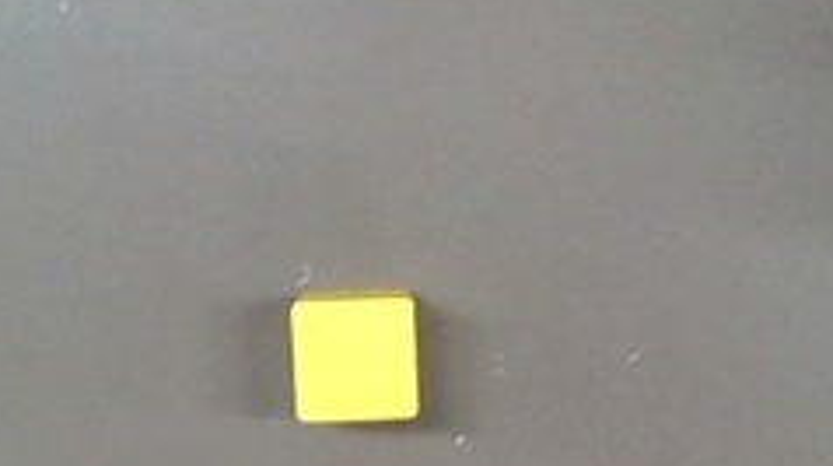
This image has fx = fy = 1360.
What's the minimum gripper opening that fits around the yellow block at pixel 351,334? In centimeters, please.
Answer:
5.0
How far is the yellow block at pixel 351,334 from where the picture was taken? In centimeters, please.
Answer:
55.6
